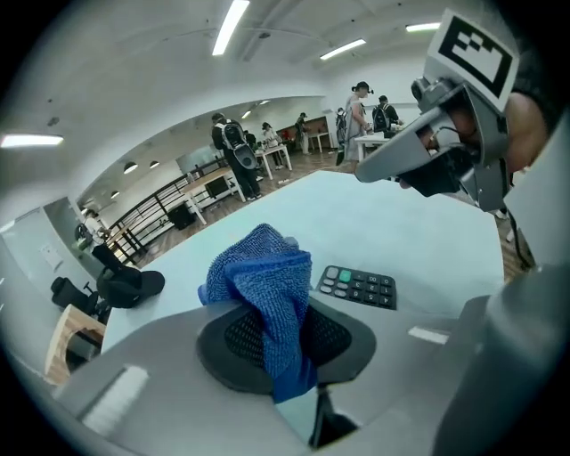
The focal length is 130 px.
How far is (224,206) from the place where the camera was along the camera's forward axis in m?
2.75

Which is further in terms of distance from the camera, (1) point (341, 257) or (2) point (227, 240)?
(2) point (227, 240)

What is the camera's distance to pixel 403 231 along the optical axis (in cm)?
25.0

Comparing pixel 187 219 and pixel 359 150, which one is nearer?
pixel 359 150

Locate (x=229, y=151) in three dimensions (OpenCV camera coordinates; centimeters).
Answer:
(-93.4, -125.1, 202.0)

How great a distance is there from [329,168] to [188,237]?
3.35m

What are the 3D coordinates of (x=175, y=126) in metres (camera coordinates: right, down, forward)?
(-2.425, -2.189, 2.069)

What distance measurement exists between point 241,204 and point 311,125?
16.151 feet

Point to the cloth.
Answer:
[268,293]

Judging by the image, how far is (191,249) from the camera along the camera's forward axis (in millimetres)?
414

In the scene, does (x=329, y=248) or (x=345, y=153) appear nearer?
(x=329, y=248)

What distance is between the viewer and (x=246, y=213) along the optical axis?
522 millimetres

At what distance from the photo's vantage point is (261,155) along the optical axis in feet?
10.09

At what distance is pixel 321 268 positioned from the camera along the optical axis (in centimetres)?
24.6

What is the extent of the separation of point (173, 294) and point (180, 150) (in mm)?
7579

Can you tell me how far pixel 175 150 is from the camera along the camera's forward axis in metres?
4.73

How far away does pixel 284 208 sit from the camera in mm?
472

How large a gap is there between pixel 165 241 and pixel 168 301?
3.00 meters
